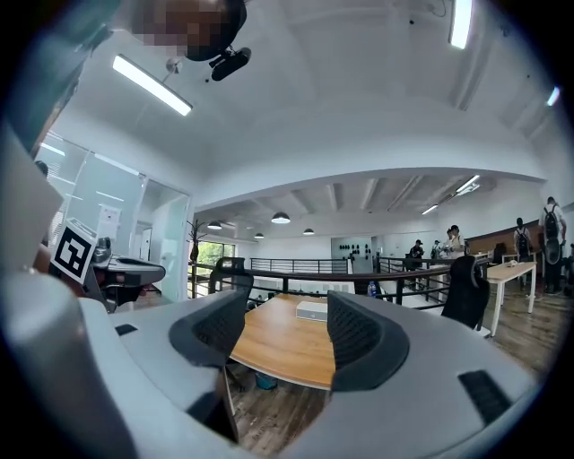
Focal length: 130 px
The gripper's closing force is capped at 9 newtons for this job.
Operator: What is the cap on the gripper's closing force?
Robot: The closing force is capped at 9 newtons.
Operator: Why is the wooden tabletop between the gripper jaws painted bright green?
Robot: It isn't green; the tabletop is a light brown wood colour.
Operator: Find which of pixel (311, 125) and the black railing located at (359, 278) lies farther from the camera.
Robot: pixel (311, 125)
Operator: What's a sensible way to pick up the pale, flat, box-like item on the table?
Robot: Line the jaws up with two opposite sides, close them gently and lift it straight up while keeping it level.
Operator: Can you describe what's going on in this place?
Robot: This is a wide fisheye view of a bright, open indoor workspace with white walls, ceiling lights and a railing across the middle. A gripper reaches over a table in the foreground, with glass partitions to the left. Several people are standing in the background on the right.
